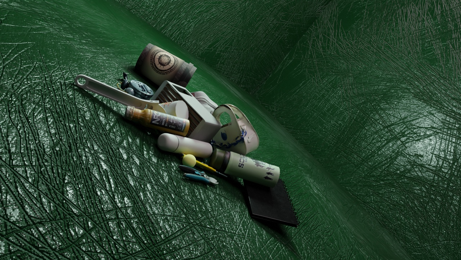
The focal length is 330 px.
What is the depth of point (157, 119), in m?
0.948
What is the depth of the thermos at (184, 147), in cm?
101.8
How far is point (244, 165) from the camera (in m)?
1.070
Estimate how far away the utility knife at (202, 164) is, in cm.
103.2
